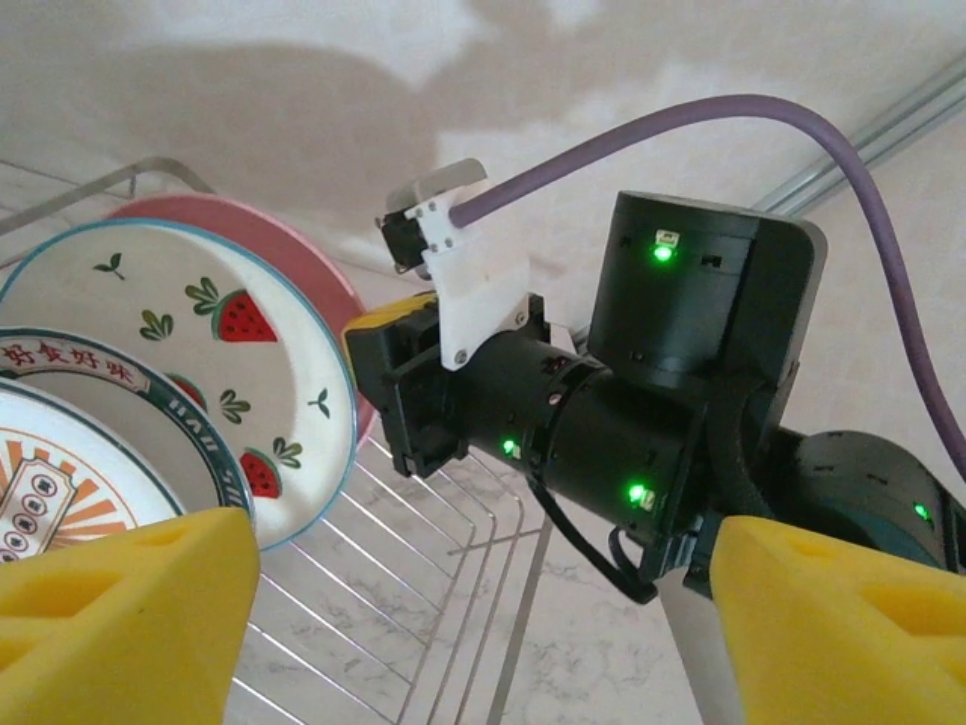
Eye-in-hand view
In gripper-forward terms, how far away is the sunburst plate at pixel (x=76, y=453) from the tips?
12.0cm
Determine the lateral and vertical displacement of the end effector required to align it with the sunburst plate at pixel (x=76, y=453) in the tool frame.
17.0cm to the left, 8.0cm down
